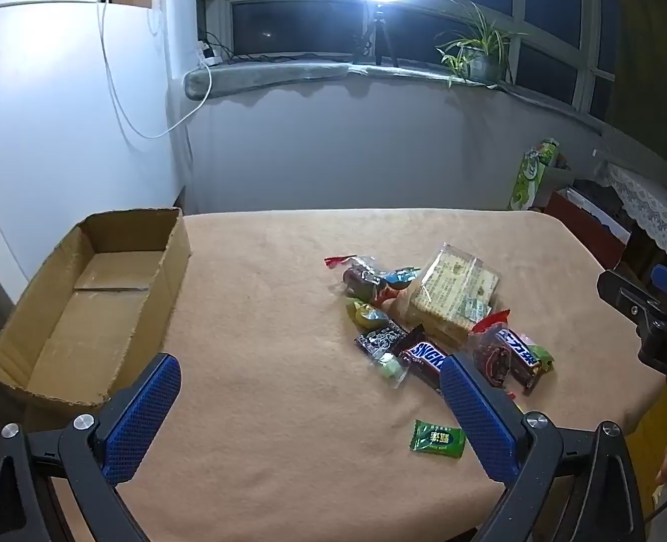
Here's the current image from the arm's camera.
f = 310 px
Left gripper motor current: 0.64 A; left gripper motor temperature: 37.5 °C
what is distance of the cardboard box at (86, 303) to the camera
[metres] Round it. 0.28 metres
Depth reading at the surface at (306, 266)? [metres] Round it. 0.36 metres
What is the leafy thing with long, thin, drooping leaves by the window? It is a potted plant sitting on the windowsill.
i need the depth for the surface at (345, 393)
[metres] Round it. 0.24 metres
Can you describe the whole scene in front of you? A table with a light brown covering holds a pile of wrapped snacks, with an open cardboard box off to the left. Two dark grippers with blue textured pads reach in from the bottom of the view. Behind the table are a pale wall and dark windows with a bright light and a plant on the sill.
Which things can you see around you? I can see a cardboard box, wrapped snacks, a covered table, grippers with blue pads, a white cable, a potted plant, a bright light and windows.
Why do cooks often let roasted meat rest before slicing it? Resting helps the meat hold on to its juices, so less runs out when it is cut.
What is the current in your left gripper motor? 0.64 A
